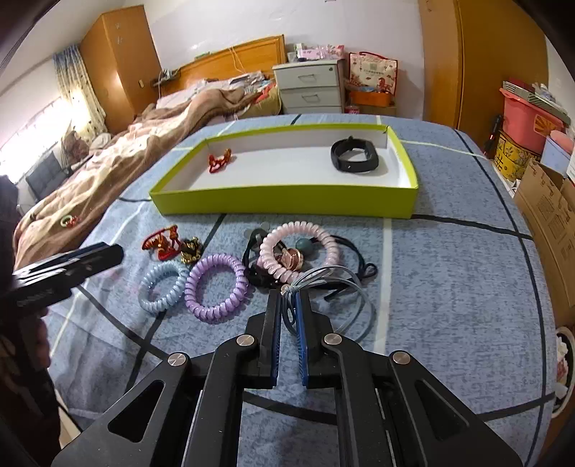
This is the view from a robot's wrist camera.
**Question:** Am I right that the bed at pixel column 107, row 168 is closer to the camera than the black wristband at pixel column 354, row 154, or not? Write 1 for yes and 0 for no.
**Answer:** 0

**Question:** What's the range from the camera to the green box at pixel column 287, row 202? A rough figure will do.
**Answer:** 19 cm

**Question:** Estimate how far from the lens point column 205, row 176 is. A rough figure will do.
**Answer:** 28 cm

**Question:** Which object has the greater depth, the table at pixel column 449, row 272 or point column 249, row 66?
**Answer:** point column 249, row 66

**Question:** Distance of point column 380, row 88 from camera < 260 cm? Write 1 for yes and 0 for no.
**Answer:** 1

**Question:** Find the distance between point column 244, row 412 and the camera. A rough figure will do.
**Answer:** 10 cm

